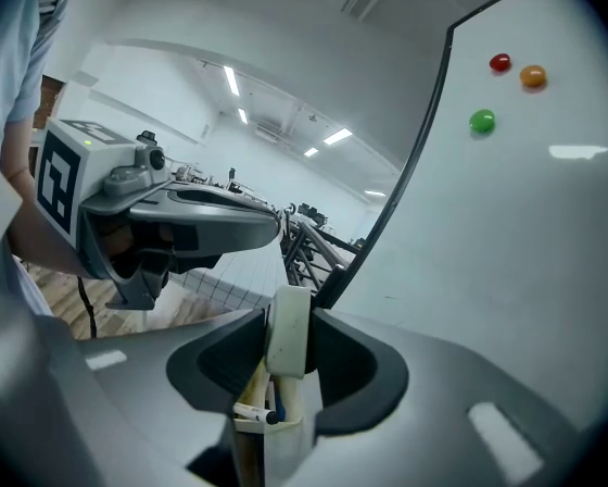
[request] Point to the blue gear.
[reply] The camera can't see the blue gear from here.
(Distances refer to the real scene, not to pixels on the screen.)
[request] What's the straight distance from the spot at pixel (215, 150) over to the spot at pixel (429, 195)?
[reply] The real-world distance between the spot at pixel (215, 150) and the spot at pixel (429, 195) is approximately 6.11m.
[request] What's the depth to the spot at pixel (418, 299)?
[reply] Seen from the camera, the spot at pixel (418, 299) lies at a depth of 0.12m.
